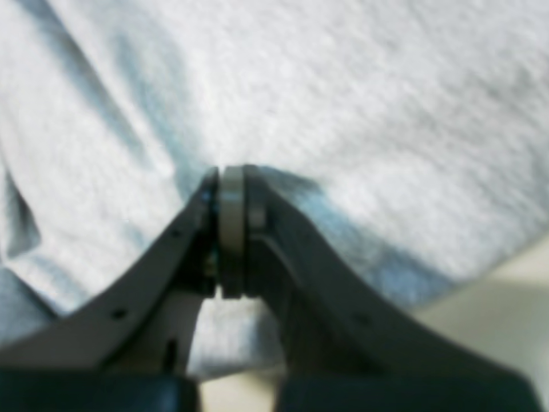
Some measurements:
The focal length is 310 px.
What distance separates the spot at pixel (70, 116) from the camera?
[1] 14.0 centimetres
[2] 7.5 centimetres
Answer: 1
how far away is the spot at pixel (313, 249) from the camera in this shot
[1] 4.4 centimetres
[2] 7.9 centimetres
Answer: 2
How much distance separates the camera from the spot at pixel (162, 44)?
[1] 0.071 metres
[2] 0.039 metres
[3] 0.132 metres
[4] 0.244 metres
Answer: 3
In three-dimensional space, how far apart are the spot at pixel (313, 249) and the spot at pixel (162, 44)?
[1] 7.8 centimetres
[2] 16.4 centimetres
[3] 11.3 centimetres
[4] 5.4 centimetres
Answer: 3
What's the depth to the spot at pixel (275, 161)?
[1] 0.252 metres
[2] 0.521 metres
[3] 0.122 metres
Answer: 3
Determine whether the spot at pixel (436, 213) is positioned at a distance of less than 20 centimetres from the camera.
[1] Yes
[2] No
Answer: 1
